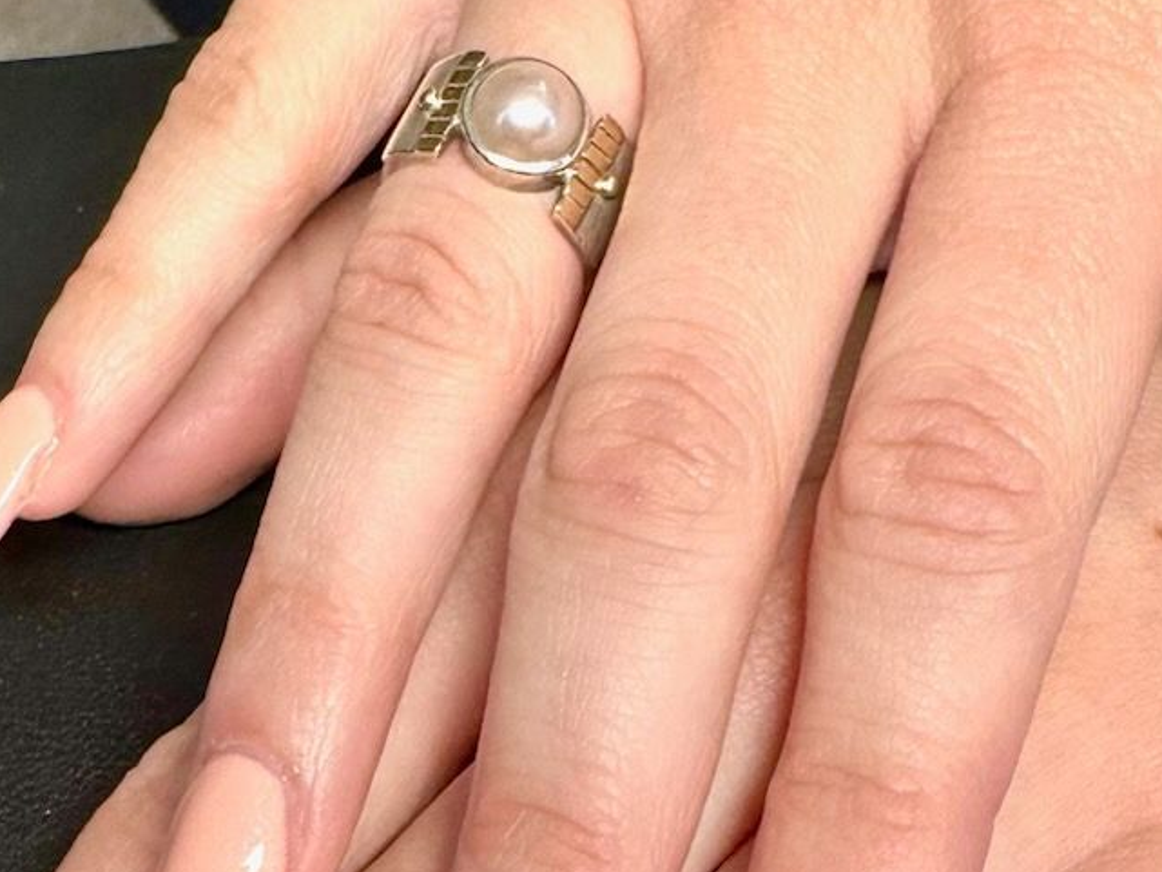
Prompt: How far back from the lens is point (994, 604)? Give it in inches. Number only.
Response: 10.1

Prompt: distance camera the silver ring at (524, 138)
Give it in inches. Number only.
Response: 10.9

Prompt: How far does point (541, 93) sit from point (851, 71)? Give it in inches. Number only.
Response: 1.1

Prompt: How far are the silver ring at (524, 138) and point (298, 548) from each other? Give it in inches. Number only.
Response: 1.6

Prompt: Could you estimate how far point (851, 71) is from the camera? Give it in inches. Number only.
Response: 10.6

